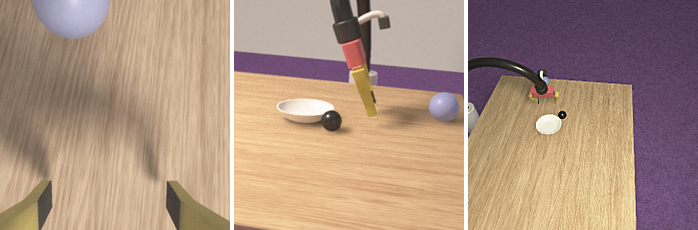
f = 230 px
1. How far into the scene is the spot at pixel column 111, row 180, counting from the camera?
The distance from the camera to the spot at pixel column 111, row 180 is 19 centimetres.
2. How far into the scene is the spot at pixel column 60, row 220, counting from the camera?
The distance from the camera to the spot at pixel column 60, row 220 is 18 centimetres.
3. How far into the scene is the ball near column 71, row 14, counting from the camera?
The distance from the camera to the ball near column 71, row 14 is 18 centimetres.
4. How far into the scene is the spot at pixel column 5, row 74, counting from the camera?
The distance from the camera to the spot at pixel column 5, row 74 is 22 centimetres.
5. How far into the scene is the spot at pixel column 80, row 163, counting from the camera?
The distance from the camera to the spot at pixel column 80, row 163 is 20 centimetres.
